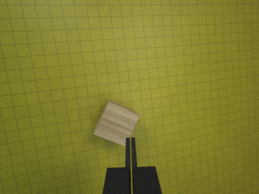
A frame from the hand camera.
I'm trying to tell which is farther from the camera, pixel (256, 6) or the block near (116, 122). I think pixel (256, 6).
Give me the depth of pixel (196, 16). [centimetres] About 28.5 centimetres.
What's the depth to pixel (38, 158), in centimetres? About 24.3 centimetres.
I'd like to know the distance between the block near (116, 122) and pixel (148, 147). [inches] Roughly 5.0 inches in a straight line.
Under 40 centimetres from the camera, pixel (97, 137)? yes
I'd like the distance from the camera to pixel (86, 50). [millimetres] The depth is 246 millimetres.
